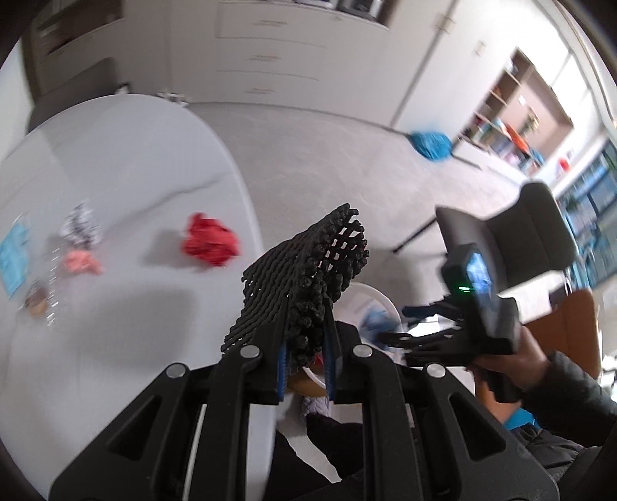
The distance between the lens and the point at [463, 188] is 181 cm.
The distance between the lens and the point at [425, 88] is 142 cm.
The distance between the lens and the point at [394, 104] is 162 cm.
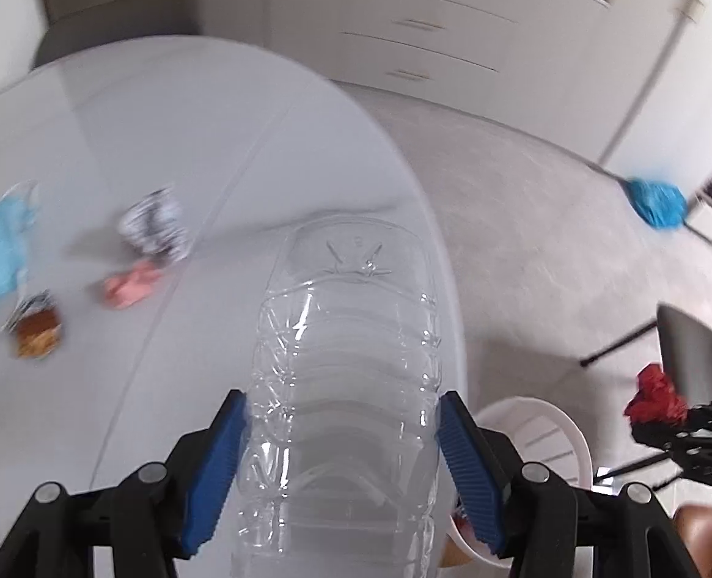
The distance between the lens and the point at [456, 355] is 27 cm.
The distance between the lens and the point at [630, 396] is 108 cm.
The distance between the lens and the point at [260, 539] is 12 cm.
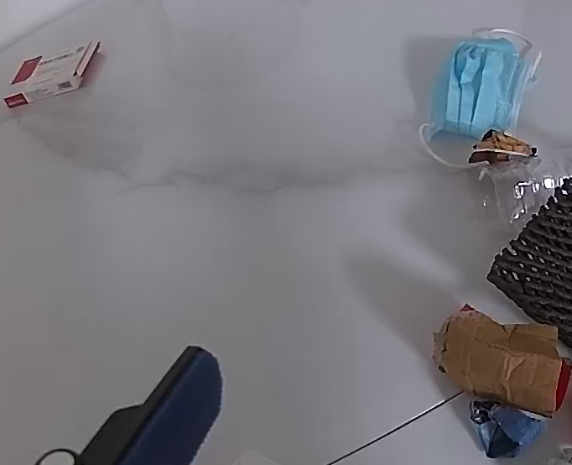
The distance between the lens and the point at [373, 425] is 31 cm.
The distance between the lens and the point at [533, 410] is 26 cm.
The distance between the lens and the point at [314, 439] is 32 cm.
